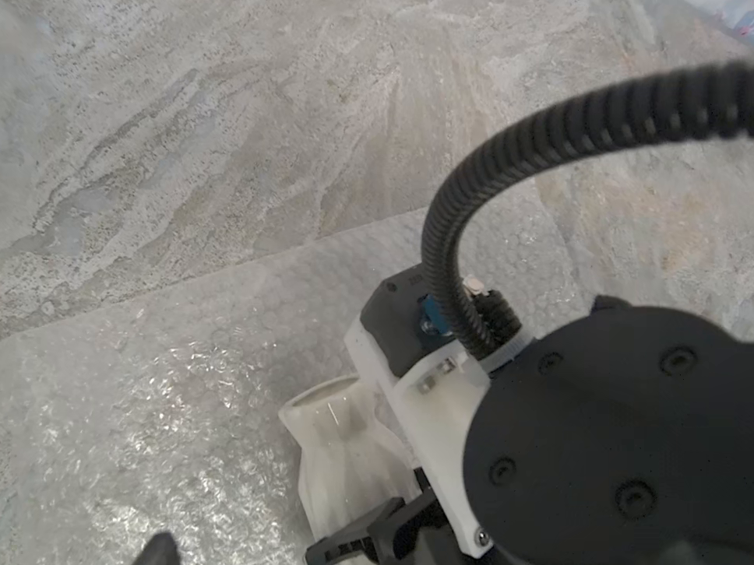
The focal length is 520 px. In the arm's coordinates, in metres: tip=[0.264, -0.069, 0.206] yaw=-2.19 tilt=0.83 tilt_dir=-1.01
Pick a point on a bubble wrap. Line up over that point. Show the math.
Bubble wrap: at (151, 387)
Spot straight below the gripper: (153, 462)
Error right in the image ~ -0.004 m
Error up in the image ~ 0.035 m
Image right, in the arm's axes = (cos(yaw), sin(yaw)) = (cos(-2.19), sin(-2.19)) = (-0.580, -0.814)
Image up, in the arm's axes = (-sin(yaw), cos(yaw)) = (0.814, -0.580)
Move = error right * image right + error up * image up = -0.004 * (-0.580, -0.814) + 0.035 * (0.814, -0.580) = (0.031, -0.017) m
New position = tip + move = (0.264, -0.069) + (0.031, -0.017) = (0.295, -0.086) m
Length of the move = sqrt(0.031**2 + (-0.017)**2) = 0.035 m
Lined up before moving (within 0.02 m)? 0.035 >= 0.02, so no
